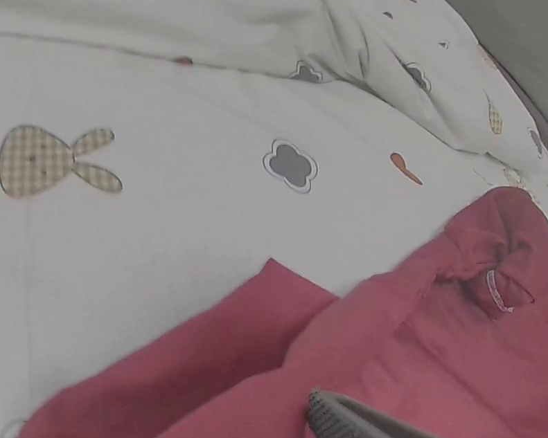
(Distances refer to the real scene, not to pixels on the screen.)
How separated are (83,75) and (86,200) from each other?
12.6 cm

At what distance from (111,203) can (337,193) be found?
0.592 ft

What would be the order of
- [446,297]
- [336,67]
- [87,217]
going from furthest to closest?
[336,67] > [446,297] > [87,217]

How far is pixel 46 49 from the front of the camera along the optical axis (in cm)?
24.6

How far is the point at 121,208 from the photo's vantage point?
201 millimetres

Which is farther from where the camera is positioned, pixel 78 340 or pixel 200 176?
pixel 200 176

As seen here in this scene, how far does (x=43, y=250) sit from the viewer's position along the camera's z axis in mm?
162

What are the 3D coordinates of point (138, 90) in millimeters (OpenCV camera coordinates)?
(-102, -104, 264)

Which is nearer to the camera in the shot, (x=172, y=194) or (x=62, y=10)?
(x=172, y=194)

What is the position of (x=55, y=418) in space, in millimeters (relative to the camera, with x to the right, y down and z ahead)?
(-87, 89, 122)

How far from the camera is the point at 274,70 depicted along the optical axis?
0.361 m

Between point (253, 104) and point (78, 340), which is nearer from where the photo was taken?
point (78, 340)

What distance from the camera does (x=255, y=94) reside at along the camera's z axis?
0.330 m

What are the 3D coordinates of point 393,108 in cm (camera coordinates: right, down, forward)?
(14.7, -12.7, 43.7)

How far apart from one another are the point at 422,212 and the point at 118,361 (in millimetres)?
300

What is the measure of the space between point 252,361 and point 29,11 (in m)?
0.337

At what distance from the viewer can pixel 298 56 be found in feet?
1.218

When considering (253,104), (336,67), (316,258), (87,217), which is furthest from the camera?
(336,67)

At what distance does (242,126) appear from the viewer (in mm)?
295

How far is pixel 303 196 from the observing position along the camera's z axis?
0.925ft

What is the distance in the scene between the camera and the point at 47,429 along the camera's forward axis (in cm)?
11.7

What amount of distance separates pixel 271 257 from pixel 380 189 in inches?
5.85

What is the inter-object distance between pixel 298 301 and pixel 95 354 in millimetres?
120
